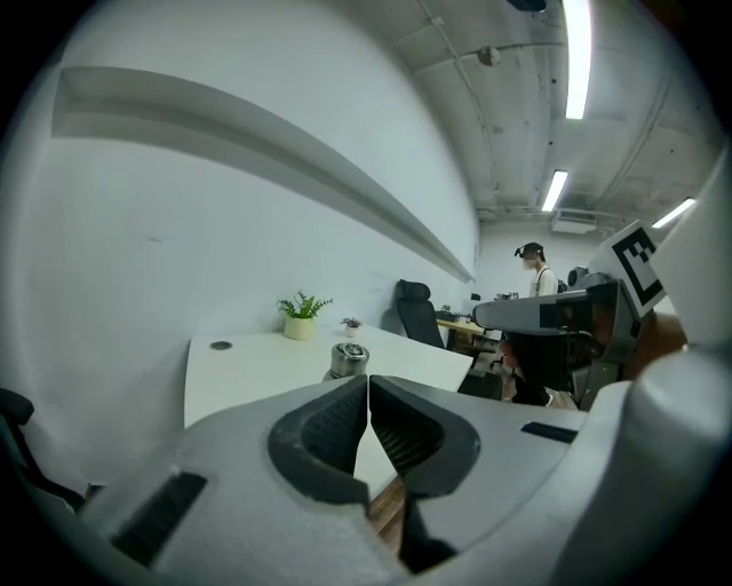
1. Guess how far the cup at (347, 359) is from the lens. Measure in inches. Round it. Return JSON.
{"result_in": 8}
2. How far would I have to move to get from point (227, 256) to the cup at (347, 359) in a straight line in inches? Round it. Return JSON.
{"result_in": 21}
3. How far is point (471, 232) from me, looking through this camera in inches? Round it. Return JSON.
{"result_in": 110}
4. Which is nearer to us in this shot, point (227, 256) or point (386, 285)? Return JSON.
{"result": "point (227, 256)"}
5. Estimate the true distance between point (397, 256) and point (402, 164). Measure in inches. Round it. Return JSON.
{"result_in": 24}
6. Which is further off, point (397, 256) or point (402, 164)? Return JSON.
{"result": "point (397, 256)"}
